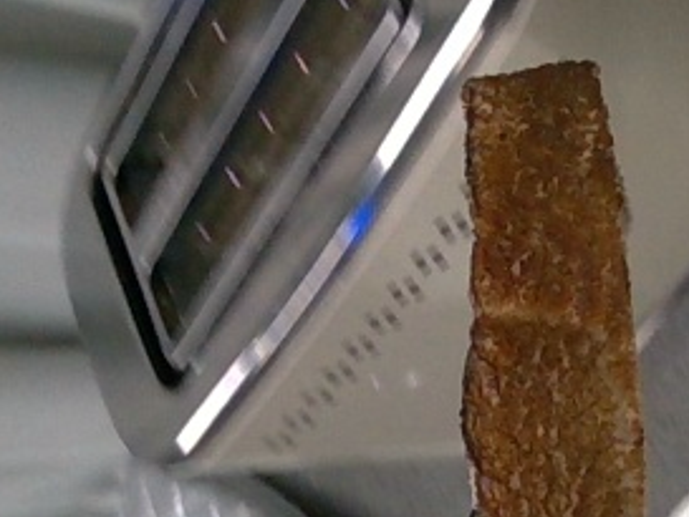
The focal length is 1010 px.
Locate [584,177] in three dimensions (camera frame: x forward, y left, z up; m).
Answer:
(0.088, -0.021, 0.007)

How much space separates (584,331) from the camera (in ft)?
0.269

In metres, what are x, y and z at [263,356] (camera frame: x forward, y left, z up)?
(0.303, 0.024, -0.030)

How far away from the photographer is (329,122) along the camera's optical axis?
28.4 centimetres

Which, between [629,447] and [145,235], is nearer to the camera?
[629,447]

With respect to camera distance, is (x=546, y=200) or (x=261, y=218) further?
(x=261, y=218)

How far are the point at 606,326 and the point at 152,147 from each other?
30.3 centimetres

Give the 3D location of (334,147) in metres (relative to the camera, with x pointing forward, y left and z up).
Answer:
(0.279, 0.002, 0.030)

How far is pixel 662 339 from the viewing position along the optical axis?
39.8 cm

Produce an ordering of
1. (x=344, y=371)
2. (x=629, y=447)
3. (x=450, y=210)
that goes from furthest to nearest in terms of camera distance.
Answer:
(x=344, y=371) → (x=450, y=210) → (x=629, y=447)

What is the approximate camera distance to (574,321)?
83mm

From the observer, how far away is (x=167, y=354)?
343 mm

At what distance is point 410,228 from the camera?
0.919ft

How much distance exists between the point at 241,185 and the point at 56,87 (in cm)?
17.9

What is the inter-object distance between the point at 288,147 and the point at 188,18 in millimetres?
86

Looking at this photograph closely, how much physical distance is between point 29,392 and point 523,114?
53.3 cm

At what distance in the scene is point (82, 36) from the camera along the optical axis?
0.461m

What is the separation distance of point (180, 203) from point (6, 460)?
324 millimetres

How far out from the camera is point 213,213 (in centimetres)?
33.1

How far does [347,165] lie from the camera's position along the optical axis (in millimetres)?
275

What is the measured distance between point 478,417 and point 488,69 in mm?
179

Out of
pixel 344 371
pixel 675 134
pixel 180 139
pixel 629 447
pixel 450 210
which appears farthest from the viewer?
pixel 180 139

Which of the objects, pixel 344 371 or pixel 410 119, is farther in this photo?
pixel 344 371
